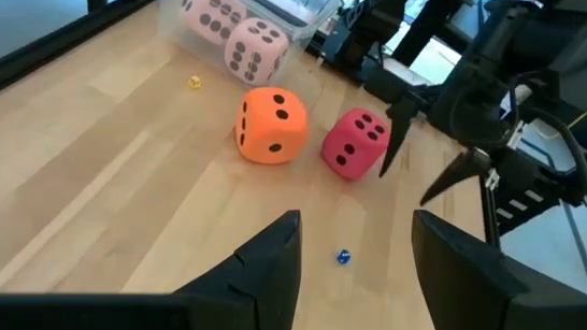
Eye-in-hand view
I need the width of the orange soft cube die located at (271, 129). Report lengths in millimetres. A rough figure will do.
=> 95 mm.
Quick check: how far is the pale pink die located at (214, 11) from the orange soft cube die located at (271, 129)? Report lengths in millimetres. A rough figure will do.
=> 204 mm.
